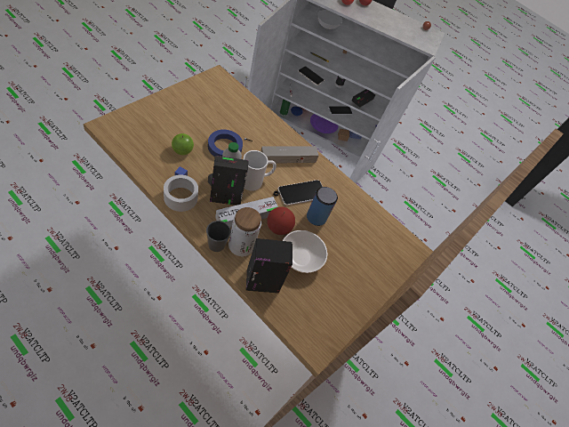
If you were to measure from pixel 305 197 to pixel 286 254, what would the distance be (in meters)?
0.364

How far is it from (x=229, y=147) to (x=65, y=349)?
121.2 cm

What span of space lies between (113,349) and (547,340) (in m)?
2.195

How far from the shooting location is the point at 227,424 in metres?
1.817

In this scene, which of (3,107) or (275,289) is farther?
(3,107)

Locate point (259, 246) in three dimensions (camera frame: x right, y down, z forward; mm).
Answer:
(-62, 82, 1080)

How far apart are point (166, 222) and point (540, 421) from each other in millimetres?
2071

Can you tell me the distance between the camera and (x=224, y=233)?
1242 millimetres

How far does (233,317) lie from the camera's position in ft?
6.807

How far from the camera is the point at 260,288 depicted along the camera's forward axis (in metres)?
1.190

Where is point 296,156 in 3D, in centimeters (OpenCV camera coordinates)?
(4.0, -19.1, 146.3)

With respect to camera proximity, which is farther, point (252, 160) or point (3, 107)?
point (3, 107)

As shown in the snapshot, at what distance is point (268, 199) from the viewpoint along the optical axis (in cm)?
133.6

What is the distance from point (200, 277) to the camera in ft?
7.063

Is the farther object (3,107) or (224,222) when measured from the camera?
(3,107)

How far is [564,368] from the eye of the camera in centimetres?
228.2

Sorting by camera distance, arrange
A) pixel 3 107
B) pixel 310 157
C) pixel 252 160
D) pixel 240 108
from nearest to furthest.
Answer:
pixel 252 160, pixel 310 157, pixel 240 108, pixel 3 107

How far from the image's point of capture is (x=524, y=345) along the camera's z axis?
230.9cm

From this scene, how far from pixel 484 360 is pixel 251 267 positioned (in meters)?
1.653

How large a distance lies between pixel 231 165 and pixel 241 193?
117 millimetres

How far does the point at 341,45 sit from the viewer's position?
2.325 metres

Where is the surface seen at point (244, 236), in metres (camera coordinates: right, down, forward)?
(-0.104, 0.060, 1.157)

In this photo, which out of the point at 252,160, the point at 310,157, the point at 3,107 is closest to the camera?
the point at 252,160
